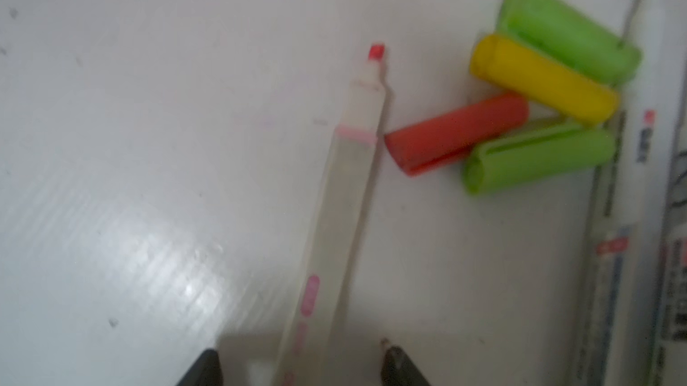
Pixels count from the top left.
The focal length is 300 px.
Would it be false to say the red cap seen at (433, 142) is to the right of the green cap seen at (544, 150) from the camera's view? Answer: yes
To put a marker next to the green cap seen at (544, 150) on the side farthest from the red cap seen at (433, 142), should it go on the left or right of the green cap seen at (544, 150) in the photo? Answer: right
